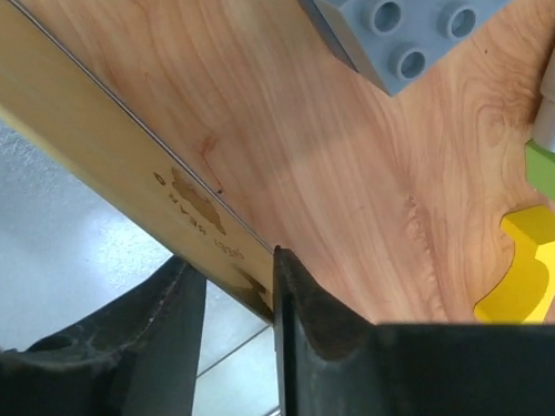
From this vantage point, how far off is the surface at (x=133, y=378)?
Answer: ~6.5 centimetres.
From this vantage point, how far off is the surface at (x=337, y=220)?
Answer: ~20.7 centimetres.
From this vantage point, how far off is the surface at (x=110, y=134)?
Answer: ~11.6 centimetres.
From this vantage point, how far off is the surface at (x=386, y=191)?
Answer: ~20.8 centimetres.
From this vantage point, how far off is the surface at (x=231, y=92)?
Answer: ~15.7 centimetres.
From this vantage point, how far off is the surface at (x=462, y=219)?
Answer: ~23.6 centimetres.
